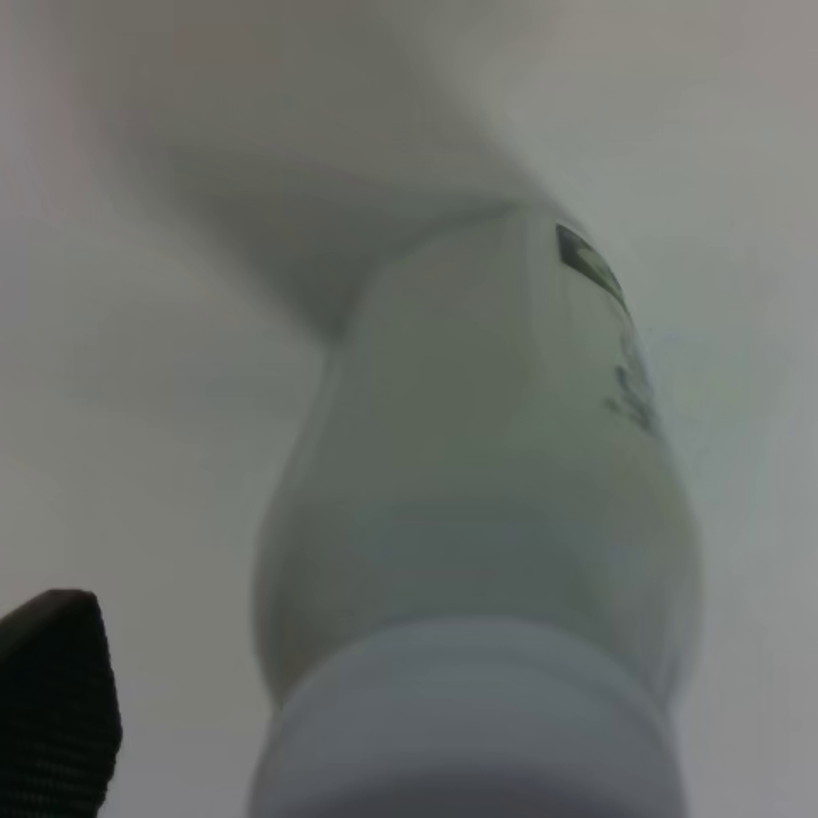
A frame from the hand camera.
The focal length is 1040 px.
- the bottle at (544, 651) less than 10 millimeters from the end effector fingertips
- No
